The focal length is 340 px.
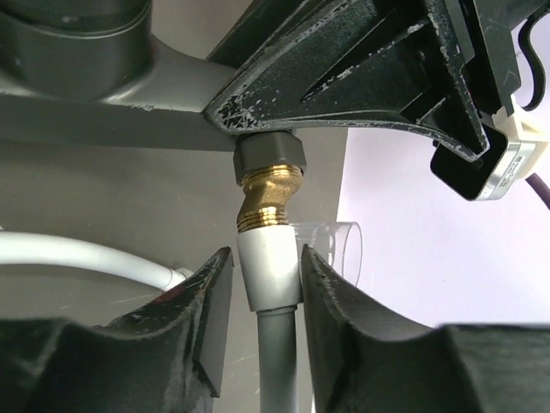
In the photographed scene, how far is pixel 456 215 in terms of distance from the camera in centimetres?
57.5

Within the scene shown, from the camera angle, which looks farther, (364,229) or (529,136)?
(364,229)

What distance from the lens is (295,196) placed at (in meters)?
0.46

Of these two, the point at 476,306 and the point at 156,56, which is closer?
the point at 156,56

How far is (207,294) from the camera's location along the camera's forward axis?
93mm

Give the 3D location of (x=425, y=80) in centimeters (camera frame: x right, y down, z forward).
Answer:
(6.1, -5.1, 13.8)

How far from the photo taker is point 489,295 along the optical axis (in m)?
0.52

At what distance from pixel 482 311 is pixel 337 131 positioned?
1.221ft

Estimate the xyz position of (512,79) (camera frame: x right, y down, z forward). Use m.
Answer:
(0.097, -0.052, 0.138)

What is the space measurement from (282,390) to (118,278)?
14.1cm

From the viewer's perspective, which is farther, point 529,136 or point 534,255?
point 534,255

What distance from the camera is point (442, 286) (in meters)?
0.56

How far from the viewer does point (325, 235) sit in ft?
1.23

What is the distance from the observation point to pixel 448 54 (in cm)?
11.8

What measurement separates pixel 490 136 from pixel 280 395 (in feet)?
0.53

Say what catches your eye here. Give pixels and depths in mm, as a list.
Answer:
- white hose (269, 261): 118 mm

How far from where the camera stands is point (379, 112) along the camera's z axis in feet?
0.46

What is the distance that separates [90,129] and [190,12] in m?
0.18
